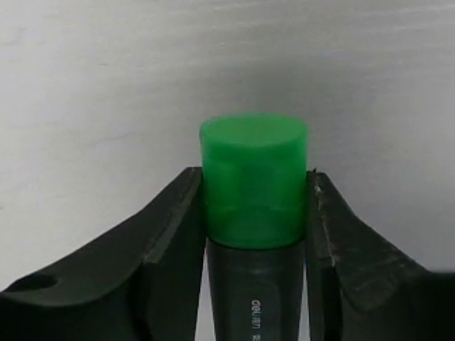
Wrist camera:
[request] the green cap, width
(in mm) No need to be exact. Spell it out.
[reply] Twenty-four millimetres.
